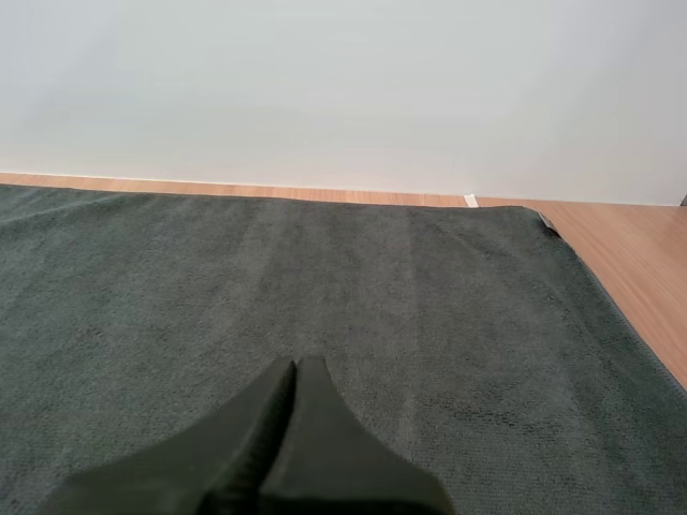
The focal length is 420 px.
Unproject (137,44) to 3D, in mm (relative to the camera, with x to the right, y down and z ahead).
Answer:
(-199, -205, 389)

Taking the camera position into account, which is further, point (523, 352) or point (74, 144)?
point (74, 144)

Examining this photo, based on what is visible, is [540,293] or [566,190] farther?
[566,190]

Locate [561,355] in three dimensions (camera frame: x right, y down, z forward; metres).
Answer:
(0.149, 0.066, 0.287)

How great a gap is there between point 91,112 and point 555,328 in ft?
1.58

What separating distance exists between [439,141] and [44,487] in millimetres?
421

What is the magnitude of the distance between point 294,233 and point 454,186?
20.0cm

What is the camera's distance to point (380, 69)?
40.3 cm

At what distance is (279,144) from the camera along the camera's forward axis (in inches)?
17.63

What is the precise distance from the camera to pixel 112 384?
0.815ft

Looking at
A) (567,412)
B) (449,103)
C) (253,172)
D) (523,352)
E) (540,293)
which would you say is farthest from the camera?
(253,172)

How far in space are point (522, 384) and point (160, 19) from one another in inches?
16.84

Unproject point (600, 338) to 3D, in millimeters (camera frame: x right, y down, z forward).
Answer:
(184, 56, 300)

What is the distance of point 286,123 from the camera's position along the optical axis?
17.13 inches

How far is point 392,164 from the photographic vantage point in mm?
461

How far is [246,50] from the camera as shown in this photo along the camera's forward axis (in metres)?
0.39

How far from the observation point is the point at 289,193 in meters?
0.46

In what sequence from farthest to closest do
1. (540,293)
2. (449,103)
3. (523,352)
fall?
(449,103)
(540,293)
(523,352)

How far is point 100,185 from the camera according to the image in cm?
45.4

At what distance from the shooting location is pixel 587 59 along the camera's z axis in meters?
0.40

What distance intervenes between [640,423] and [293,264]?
264mm

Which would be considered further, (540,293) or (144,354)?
(540,293)

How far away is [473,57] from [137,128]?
350 mm
